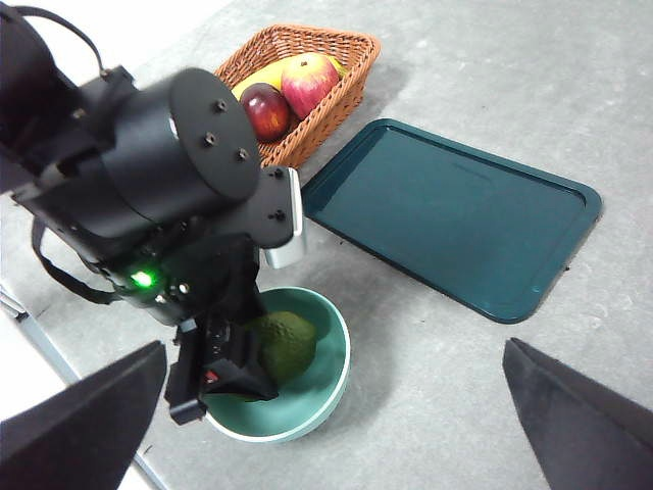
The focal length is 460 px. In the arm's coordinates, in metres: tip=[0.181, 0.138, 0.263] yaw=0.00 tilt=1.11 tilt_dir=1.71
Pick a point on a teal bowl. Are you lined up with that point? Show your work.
Teal bowl: at (307, 400)
Spot straight below the gripper: below the image
Error right in the image ~ -0.081 m
Error up in the image ~ 0.084 m
Image right, in the arm's axes = (cos(yaw), sin(yaw)) = (cos(0.00), sin(0.00)) = (1.000, 0.000)
Image up, in the arm's axes = (-sin(yaw), cos(yaw)) = (0.000, 1.000)
Move = error right * image right + error up * image up = -0.081 * (1.000, 0.000) + 0.084 * (0.000, 1.000) = (-0.081, 0.084) m
Goal = tip + move = (0.181, 0.138) + (-0.081, 0.084) = (0.100, 0.222) m
Distance to move = sqrt((-0.081)**2 + 0.084**2) = 0.117 m
Lined up (within 0.02 m)? 0.117 >= 0.02, so no
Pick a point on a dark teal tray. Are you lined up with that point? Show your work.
Dark teal tray: at (484, 227)
Spot straight below the gripper: below the image
Error right in the image ~ 0.081 m
Error up in the image ~ 0.235 m
Image right, in the arm's axes = (cos(yaw), sin(yaw)) = (cos(0.00), sin(0.00)) = (1.000, 0.000)
Image up, in the arm's axes = (-sin(yaw), cos(yaw)) = (0.000, 1.000)
Move = error right * image right + error up * image up = 0.081 * (1.000, 0.000) + 0.235 * (0.000, 1.000) = (0.081, 0.235) m
Goal = tip + move = (0.181, 0.138) + (0.081, 0.235) = (0.262, 0.373) m
Distance to move = sqrt(0.081**2 + 0.235**2) = 0.249 m
Lined up (within 0.02 m)? 0.249 >= 0.02, so no
